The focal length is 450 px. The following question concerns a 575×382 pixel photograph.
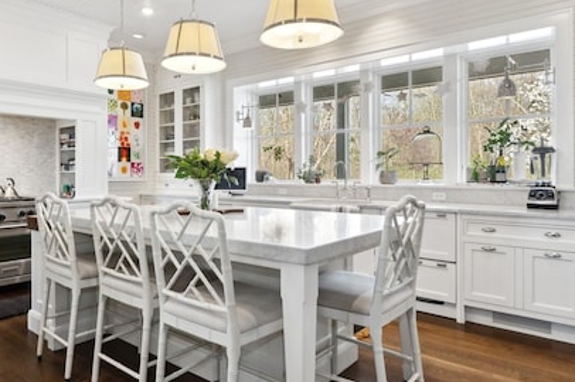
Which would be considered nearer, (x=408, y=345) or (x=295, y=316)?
(x=295, y=316)

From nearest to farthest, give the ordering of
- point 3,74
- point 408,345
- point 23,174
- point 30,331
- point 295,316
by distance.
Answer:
point 295,316
point 408,345
point 30,331
point 3,74
point 23,174

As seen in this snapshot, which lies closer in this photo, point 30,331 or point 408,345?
point 408,345

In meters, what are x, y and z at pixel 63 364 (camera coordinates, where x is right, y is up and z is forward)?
(-1.41, -1.09, 2.63)

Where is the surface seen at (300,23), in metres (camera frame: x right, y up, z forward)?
(0.05, 0.76, 2.04)

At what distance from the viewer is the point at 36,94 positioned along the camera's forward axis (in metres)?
4.33

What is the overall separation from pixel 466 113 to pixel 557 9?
1.06 meters

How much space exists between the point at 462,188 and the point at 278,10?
291 centimetres

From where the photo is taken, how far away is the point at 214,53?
267 centimetres

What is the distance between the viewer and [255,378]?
2.29m

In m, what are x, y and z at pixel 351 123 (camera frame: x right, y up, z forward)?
(0.70, 0.77, 5.21)

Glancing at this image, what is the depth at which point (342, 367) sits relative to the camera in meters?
2.70

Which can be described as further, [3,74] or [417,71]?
[417,71]

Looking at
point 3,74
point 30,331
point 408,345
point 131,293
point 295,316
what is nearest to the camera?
point 295,316

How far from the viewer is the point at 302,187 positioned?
17.5ft

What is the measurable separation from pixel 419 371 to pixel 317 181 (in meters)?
3.21

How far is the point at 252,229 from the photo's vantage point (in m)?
2.12

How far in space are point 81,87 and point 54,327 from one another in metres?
2.88

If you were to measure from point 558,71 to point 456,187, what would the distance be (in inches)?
47.4

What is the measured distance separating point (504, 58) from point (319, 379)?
3.42 meters

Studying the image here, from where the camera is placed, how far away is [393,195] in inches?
187

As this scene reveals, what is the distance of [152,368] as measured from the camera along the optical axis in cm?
259

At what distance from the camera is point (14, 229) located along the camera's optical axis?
4082 millimetres
